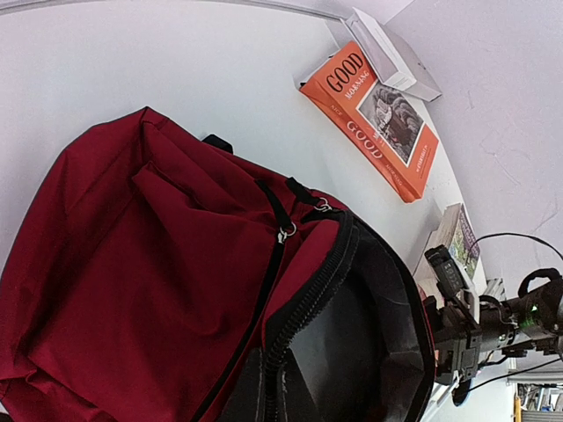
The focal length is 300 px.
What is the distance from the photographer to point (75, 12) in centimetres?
29.4

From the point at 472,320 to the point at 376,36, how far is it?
0.489m

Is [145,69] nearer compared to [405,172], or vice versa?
[145,69]

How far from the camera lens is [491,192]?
58.9 cm

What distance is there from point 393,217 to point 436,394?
338mm

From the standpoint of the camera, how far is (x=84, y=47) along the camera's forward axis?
293mm

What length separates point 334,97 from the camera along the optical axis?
1.405ft

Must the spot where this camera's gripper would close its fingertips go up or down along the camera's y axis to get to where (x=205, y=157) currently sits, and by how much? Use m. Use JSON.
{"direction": "up", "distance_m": 0.095}

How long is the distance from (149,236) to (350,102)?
35.7cm

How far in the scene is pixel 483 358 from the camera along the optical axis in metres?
0.463

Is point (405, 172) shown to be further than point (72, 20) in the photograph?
Yes

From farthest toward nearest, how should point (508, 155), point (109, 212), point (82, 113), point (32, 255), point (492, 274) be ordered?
1. point (492, 274)
2. point (508, 155)
3. point (82, 113)
4. point (109, 212)
5. point (32, 255)

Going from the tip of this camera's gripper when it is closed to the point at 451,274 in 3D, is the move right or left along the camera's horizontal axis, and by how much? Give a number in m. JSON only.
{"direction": "right", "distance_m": 0.190}

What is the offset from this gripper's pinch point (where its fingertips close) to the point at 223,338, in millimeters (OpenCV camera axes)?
(-43, 62, 144)

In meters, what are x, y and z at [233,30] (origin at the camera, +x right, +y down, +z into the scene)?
(-0.064, -0.277, 0.416)

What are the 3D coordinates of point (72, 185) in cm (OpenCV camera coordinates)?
(-17.1, -1.7, 21.4)

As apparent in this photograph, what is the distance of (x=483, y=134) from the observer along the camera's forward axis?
57.6 cm

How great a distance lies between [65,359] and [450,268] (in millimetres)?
374

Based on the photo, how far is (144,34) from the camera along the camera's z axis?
34.0 centimetres

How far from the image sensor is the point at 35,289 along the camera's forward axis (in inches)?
7.18

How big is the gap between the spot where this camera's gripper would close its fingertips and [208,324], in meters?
0.163

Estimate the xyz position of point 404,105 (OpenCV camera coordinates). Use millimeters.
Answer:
(251, -192, 520)

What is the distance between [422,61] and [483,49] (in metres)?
0.173

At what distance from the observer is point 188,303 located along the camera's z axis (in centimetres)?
24.3

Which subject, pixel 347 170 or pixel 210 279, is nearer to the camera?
pixel 210 279

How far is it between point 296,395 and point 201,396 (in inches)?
8.20

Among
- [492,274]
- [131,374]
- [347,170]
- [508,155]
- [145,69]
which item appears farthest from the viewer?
[492,274]
